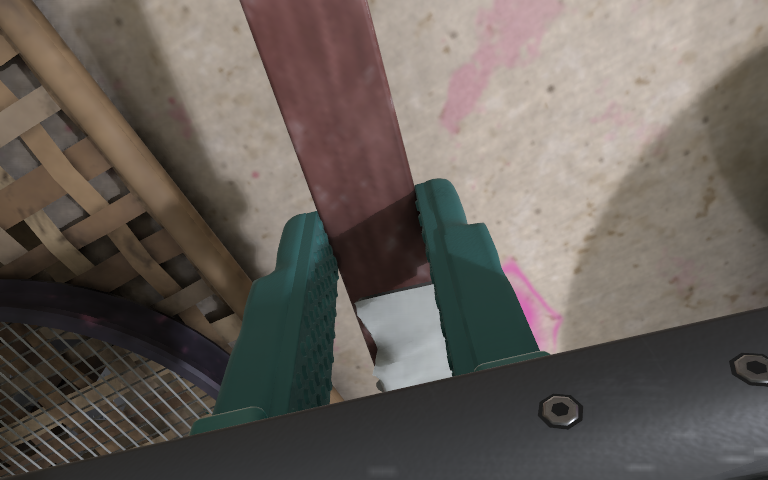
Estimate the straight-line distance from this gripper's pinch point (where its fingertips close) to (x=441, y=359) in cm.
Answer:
5.0

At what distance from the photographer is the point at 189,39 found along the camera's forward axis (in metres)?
0.257

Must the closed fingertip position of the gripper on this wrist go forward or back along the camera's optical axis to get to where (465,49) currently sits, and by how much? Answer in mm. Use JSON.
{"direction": "forward", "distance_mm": 110}

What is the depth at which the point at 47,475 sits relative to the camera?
0.070 metres

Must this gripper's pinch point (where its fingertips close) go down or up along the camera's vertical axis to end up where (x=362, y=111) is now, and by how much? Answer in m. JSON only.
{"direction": "up", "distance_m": 0.029}

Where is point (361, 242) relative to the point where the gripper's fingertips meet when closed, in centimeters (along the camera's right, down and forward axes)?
(-0.4, 0.5, -0.2)

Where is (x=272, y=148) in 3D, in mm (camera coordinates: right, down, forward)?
(-60, -50, 283)

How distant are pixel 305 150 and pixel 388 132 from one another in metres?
0.022

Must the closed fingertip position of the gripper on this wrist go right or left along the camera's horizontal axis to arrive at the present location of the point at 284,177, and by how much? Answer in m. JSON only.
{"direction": "left", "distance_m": 0.053}

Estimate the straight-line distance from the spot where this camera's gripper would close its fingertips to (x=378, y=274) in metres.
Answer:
0.015

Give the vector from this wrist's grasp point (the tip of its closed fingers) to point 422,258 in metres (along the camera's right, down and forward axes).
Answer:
(0.014, 0.009, 0.001)

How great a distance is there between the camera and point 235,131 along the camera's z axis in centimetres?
27.9

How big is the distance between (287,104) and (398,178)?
35mm

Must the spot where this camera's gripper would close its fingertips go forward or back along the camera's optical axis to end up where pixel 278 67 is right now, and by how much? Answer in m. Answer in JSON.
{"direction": "back", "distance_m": 0.025}

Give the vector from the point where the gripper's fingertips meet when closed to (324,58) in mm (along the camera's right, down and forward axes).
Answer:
(-12, -40, -26)

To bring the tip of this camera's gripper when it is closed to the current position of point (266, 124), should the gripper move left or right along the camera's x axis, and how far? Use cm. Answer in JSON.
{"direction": "left", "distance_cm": 6.0}

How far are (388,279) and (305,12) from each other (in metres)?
0.076

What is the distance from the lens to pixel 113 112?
9.71 inches

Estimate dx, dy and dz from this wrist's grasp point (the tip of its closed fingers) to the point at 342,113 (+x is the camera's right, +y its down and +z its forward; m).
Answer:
(-0.008, -0.028, -0.020)

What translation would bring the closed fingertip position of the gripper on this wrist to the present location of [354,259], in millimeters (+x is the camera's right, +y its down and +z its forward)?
(-6, 10, 0)
